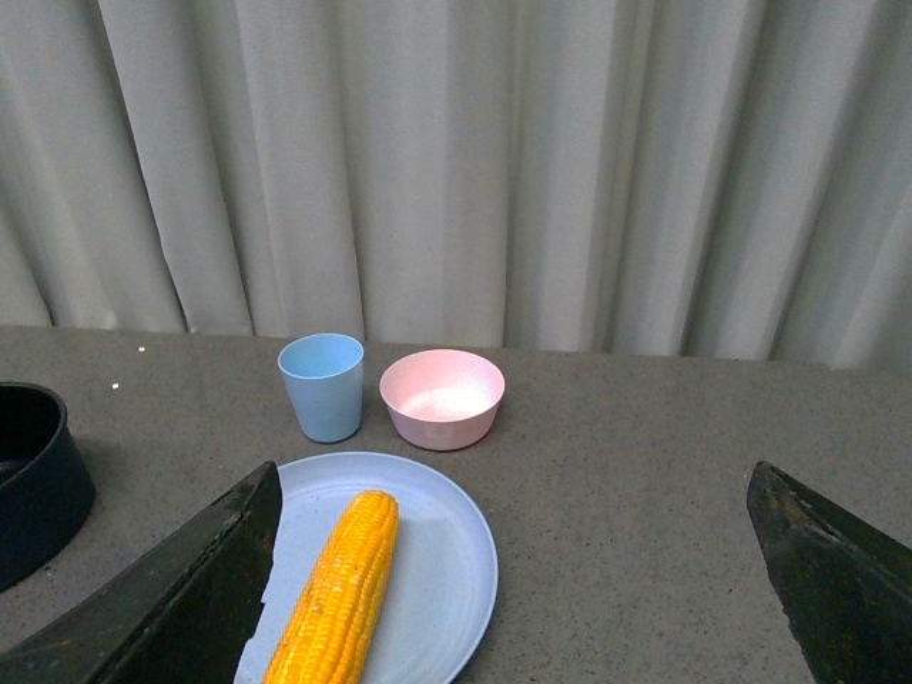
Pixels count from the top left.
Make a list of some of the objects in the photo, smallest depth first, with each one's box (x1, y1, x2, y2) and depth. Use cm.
- yellow corn cob: [264, 490, 399, 684]; 31.6 cm
- white plate: [235, 452, 497, 684]; 37.9 cm
- black pot: [0, 382, 95, 591]; 41.2 cm
- blue cup: [278, 333, 363, 443]; 55.9 cm
- pink bowl: [379, 349, 506, 450]; 59.3 cm
- gray curtain: [0, 0, 912, 372]; 59.9 cm

